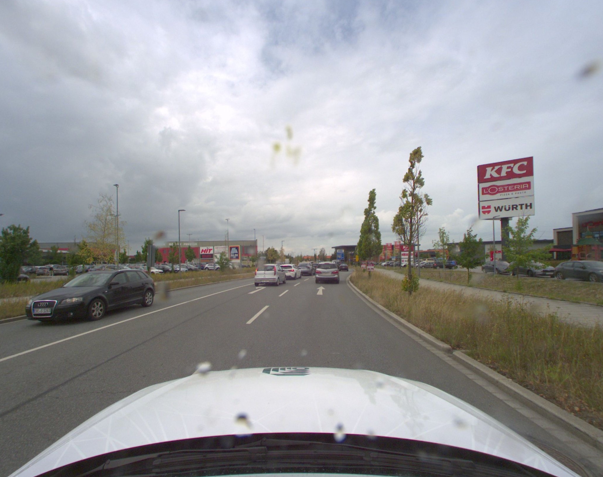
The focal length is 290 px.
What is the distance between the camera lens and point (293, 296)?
42.9ft

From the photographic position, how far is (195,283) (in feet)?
69.1

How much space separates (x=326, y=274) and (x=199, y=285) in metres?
9.59

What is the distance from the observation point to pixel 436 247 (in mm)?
33479

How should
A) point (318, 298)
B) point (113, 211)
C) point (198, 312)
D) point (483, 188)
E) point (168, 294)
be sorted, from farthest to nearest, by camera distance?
1. point (483, 188)
2. point (113, 211)
3. point (168, 294)
4. point (318, 298)
5. point (198, 312)

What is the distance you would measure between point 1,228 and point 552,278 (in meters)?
42.8

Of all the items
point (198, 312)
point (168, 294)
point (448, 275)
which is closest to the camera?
point (198, 312)

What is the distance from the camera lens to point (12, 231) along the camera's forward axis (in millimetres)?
20022

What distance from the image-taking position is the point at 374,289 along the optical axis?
13.8 m

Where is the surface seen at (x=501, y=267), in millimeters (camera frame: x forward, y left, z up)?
(31062, -20540, -3101)

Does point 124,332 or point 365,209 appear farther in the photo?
point 365,209

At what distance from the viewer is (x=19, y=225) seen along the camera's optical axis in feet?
67.1

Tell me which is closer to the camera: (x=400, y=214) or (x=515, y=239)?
(x=400, y=214)

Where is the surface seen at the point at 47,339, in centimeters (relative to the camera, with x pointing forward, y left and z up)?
(553, 536, -210)

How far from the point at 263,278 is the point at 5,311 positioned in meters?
12.3

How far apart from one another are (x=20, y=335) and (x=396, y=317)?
29.3 feet

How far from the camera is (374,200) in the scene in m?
23.9

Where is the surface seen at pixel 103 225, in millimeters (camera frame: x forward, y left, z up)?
(21542, 15625, 986)

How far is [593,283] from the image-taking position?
62.6 feet

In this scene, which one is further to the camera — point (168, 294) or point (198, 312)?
point (168, 294)

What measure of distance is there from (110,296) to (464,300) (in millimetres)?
10862

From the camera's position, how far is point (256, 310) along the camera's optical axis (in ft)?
29.5

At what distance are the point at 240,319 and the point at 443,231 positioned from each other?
102ft
